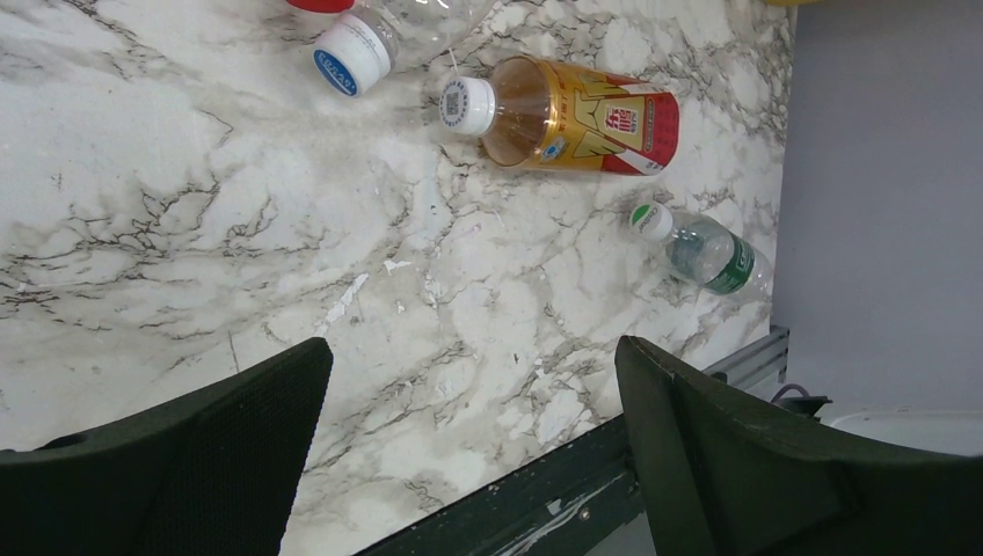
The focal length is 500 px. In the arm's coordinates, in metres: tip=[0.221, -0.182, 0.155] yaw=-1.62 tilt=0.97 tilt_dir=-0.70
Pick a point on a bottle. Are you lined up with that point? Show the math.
Bottle: pixel (561, 116)
Spot straight below the gripper: (289, 286)
Error right in the image ~ 0.135 m
Error up in the image ~ 0.091 m
Image right, in the arm's axes = (cos(yaw), sin(yaw)) = (cos(-1.62), sin(-1.62)) = (-0.049, -0.999)
Image up, in the arm's axes = (-sin(yaw), cos(yaw)) = (0.999, -0.049)
Move = error right * image right + error up * image up = 0.135 * (-0.049, -0.999) + 0.091 * (0.999, -0.049) = (0.084, -0.139) m
Goal = tip + move = (0.221, -0.182) + (0.084, -0.139) = (0.305, -0.321) m
Distance to move = sqrt(0.084**2 + (-0.139)**2) = 0.162 m
Lined up (within 0.02 m)? 0.162 >= 0.02, so no
